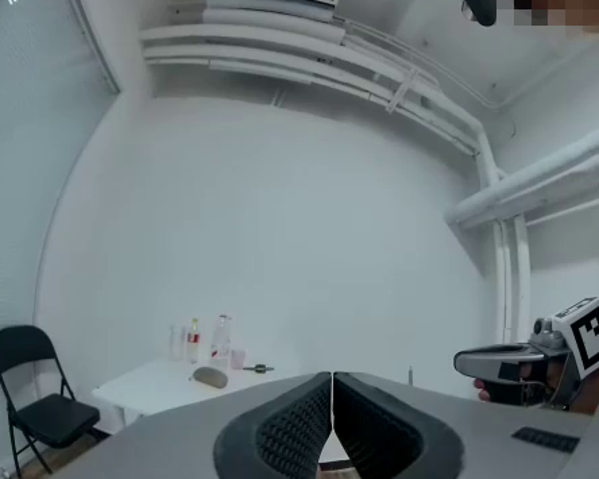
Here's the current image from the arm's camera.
> From where this photo was taken, how far away is the spot at pixel (x=207, y=208)? No need to be exact.
Roughly 1.3 m
> From where this photo was taken, how far away is the spot at pixel (x=325, y=270)? No need to be exact.
Roughly 1.3 m
> From where this photo was taken, how far away is the spot at pixel (x=286, y=154)? No need to be exact.
Roughly 1.5 m
> From where this photo was taken, how far away is the spot at pixel (x=201, y=134)? No need to be exact.
Roughly 1.5 m
> From where this photo was taken, how far away is the spot at pixel (x=486, y=301)? No need to be exact.
Roughly 1.4 m
> From where this photo was taken, how far away is the spot at pixel (x=220, y=285)? No need to be exact.
Roughly 1.2 m
> Less than 3 m from the camera: is that where the spot at pixel (x=212, y=123) is?
Yes
